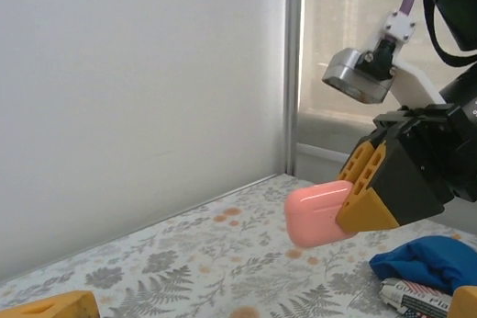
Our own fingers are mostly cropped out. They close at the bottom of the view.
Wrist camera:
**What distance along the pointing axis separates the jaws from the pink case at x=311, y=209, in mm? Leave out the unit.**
156

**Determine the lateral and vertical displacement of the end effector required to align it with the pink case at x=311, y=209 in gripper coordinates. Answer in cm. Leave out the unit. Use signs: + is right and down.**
+2.9, +6.4

